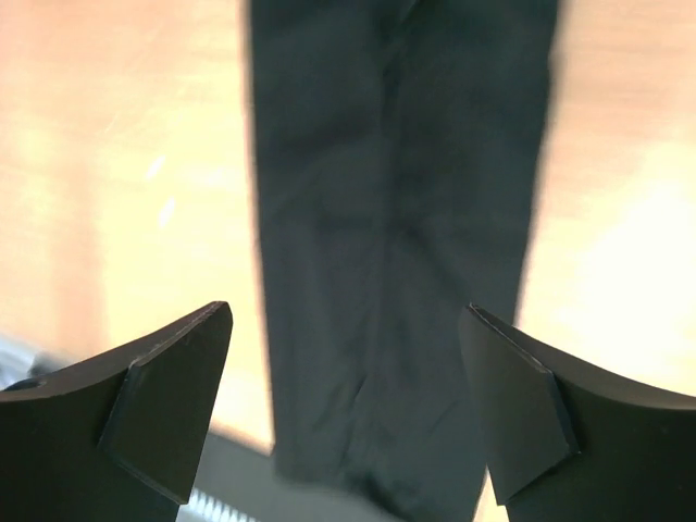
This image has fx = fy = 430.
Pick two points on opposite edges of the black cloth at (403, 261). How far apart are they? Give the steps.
Actual span ≈ 20.6 cm
Edges: (262, 261), (522, 261)
Apparent span = 522 - 262 = 260 px
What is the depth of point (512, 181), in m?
0.277
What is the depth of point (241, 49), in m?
0.322
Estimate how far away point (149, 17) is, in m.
0.343
